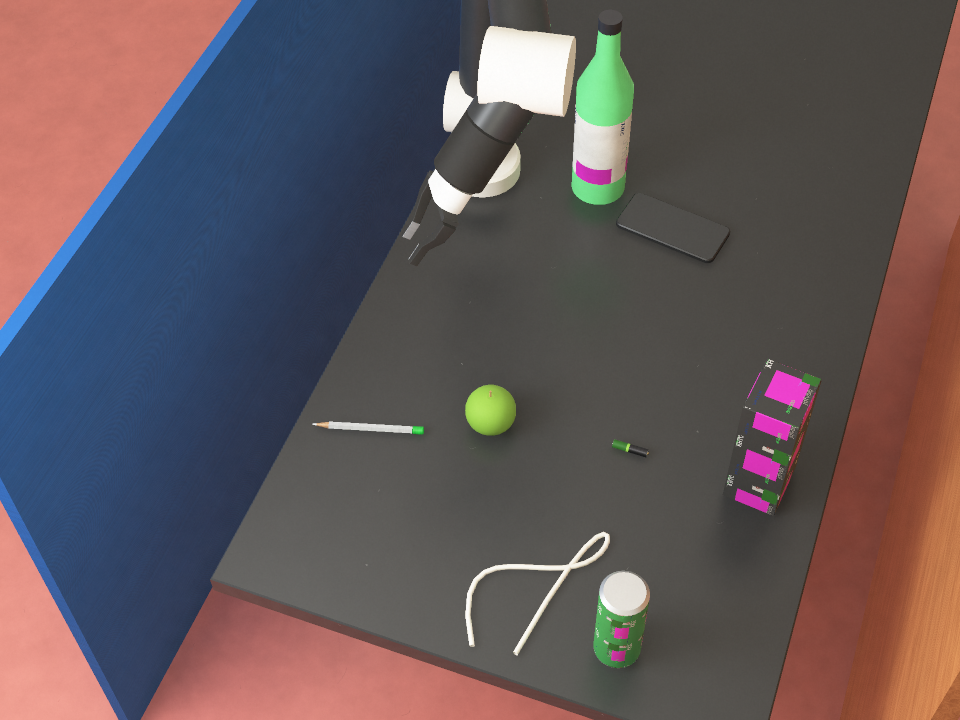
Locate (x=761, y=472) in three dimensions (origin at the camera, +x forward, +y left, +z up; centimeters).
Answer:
(163.6, -32.5, -13.0)

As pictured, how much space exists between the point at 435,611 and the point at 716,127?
2.901 ft

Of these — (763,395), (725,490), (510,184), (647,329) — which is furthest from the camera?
(510,184)

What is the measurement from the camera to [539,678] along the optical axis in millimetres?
1569

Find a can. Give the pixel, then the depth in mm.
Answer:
(621, 618), 1475 mm

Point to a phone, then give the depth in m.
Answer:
(673, 227), 1.962 m

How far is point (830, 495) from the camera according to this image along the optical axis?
95.97 inches

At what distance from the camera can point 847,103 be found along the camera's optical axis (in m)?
2.12

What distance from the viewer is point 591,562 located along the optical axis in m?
1.65

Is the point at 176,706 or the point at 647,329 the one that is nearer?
the point at 647,329

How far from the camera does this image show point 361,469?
173.8 cm

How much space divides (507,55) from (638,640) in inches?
25.07

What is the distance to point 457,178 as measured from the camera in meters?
1.52

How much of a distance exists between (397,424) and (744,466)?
1.424 ft

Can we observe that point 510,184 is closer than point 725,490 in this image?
No

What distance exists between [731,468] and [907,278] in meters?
1.23

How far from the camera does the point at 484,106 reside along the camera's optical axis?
1485 mm

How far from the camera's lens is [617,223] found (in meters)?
1.97

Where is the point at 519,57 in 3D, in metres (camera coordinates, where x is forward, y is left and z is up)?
(1.447, -0.040, 0.309)
